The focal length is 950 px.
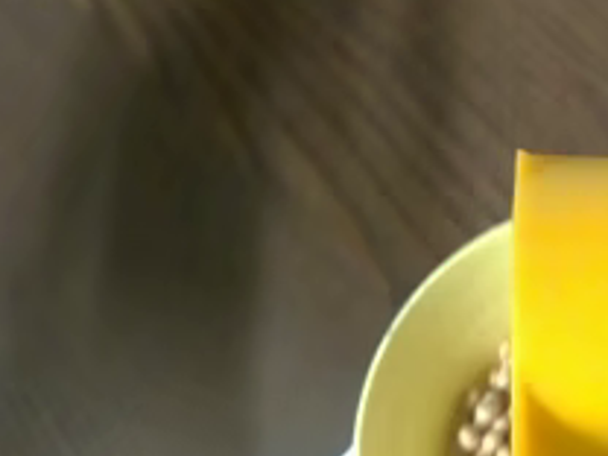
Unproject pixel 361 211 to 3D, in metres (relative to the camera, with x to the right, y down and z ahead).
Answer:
(0.023, -0.006, 0.367)

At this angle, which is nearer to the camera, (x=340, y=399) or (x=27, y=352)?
(x=340, y=399)

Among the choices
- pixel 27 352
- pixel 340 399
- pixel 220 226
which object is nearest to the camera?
pixel 340 399

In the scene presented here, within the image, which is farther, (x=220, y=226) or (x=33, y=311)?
(x=33, y=311)

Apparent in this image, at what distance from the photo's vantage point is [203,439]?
0.368m

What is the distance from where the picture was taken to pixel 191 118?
428mm

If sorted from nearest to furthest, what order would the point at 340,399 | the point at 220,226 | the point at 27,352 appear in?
the point at 340,399
the point at 220,226
the point at 27,352

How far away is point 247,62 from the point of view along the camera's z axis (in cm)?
42.3

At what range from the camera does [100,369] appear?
0.406 m

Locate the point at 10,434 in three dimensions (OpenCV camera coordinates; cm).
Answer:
(-11.9, 8.7, 41.9)

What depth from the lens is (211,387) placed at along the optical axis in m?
0.374

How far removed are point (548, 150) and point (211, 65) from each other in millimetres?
162

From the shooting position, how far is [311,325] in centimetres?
36.0

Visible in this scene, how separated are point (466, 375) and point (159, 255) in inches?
7.29

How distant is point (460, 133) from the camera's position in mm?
356

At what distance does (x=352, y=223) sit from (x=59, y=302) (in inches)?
5.48

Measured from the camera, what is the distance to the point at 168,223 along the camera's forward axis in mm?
415

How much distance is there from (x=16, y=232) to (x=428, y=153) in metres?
0.199

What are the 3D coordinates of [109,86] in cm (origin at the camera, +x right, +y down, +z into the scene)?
(-8.2, -6.1, 46.0)

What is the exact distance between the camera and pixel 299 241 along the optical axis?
0.377 m

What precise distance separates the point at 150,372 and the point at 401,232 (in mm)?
117

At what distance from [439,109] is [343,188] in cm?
4.8
